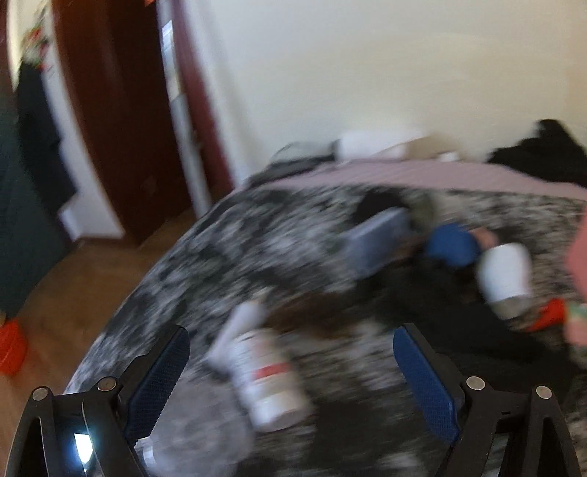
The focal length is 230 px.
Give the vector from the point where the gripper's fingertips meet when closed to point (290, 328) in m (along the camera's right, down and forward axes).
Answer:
(0.001, 0.048, 0.105)

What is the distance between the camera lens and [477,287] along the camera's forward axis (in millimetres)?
210

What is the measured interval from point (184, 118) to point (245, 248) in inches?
23.94

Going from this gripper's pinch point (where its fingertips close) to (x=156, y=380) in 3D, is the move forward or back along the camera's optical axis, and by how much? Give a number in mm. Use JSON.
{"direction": "back", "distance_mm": 57}

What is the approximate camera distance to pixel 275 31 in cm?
51.9

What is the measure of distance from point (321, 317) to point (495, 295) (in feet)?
0.578

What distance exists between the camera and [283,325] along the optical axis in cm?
23.7

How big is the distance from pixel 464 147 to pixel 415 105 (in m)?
0.171

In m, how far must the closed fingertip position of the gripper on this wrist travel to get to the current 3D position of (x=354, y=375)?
0.107

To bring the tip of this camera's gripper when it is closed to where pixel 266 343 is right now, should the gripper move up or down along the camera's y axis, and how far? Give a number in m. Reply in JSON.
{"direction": "down", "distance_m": 0.048}

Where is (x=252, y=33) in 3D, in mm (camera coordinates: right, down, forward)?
(-105, -601, 540)

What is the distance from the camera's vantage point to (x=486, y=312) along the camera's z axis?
14.8cm

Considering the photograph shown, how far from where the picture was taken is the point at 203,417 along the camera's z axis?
0.173m

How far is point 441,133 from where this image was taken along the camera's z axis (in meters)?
0.528

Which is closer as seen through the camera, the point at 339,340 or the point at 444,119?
the point at 339,340

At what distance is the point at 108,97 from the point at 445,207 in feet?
5.683

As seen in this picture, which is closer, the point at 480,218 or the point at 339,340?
the point at 339,340

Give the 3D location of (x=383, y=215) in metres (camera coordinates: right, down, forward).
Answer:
(0.097, -0.029, 0.246)

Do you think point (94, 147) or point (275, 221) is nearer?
point (275, 221)

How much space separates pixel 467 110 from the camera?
0.459 m

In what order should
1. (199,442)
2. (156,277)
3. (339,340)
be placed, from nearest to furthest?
(199,442)
(339,340)
(156,277)

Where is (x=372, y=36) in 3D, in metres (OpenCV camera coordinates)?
(0.205, -0.511, 0.448)

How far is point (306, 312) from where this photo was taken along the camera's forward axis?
0.804ft

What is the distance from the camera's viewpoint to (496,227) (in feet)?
0.885

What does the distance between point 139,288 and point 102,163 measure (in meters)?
1.379

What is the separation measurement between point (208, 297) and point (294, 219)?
0.598 ft

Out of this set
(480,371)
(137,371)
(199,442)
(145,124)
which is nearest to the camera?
(137,371)
